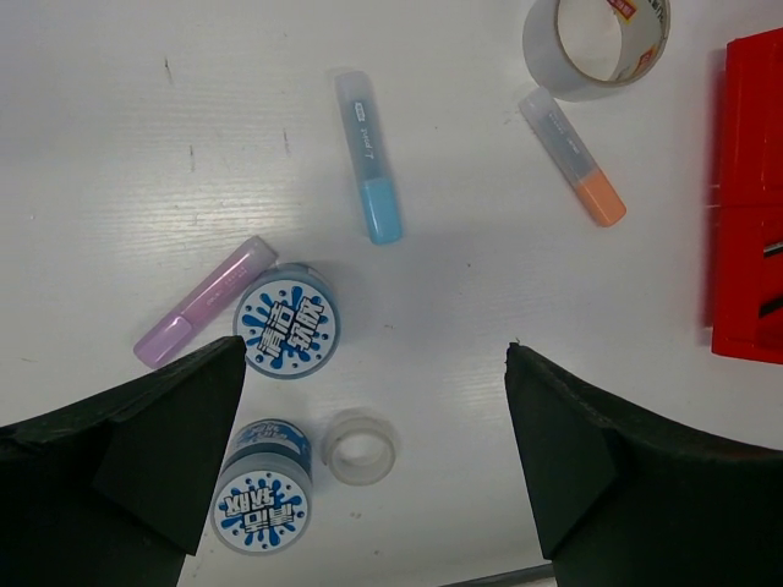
**right shift needed to reach the lilac marker at pixel (x=203, y=318)?**
no

**lateral delta fingertips to the orange marker at pixel (x=571, y=155)**
right 13.8 centimetres

**Am I closer to the grey tape roll at pixel (x=596, y=37) or to the light-blue marker at pixel (x=371, y=188)?**
the light-blue marker

